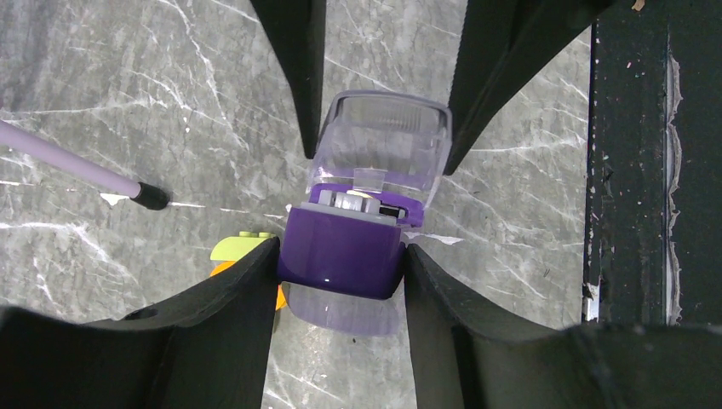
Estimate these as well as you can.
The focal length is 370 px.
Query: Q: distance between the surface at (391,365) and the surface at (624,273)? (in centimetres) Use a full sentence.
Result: The distance separating the surface at (391,365) and the surface at (624,273) is roughly 20.8cm.
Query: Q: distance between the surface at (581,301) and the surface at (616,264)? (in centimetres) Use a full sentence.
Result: The distance separating the surface at (581,301) and the surface at (616,264) is roughly 4.4cm.
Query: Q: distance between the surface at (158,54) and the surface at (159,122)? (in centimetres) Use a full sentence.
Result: The distance separating the surface at (158,54) and the surface at (159,122) is roughly 6.9cm.
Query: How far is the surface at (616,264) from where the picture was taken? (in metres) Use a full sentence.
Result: Relative to the camera, the surface at (616,264) sits at a depth of 0.305m.
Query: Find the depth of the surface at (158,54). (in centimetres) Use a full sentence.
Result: The surface at (158,54) has a depth from the camera of 35.1cm.
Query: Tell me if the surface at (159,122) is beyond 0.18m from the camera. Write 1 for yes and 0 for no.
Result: 1
